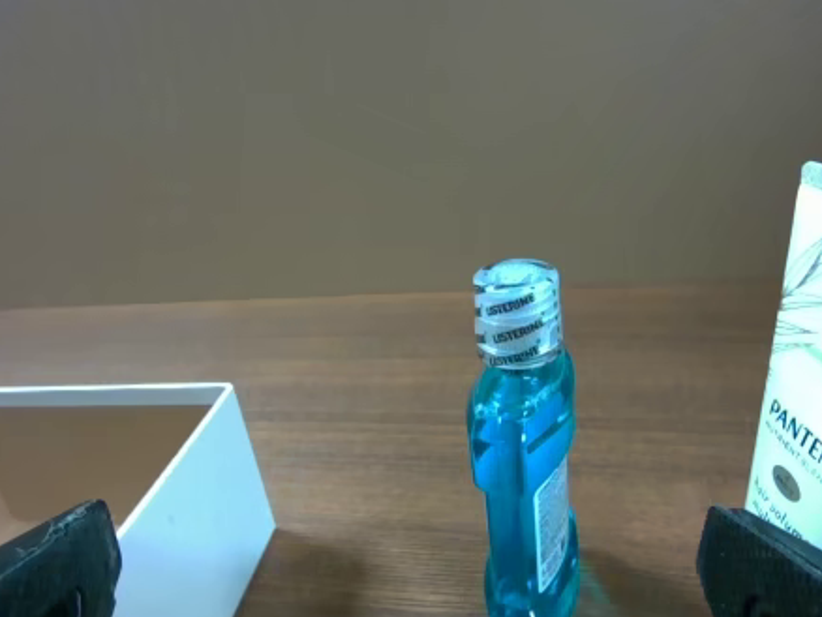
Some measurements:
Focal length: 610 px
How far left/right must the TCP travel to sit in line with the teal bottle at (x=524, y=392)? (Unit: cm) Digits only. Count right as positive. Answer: 3.5
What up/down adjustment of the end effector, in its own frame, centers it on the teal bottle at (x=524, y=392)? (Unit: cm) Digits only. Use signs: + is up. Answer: -4.7
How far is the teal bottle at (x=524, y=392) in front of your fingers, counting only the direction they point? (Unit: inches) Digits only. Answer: 4.5
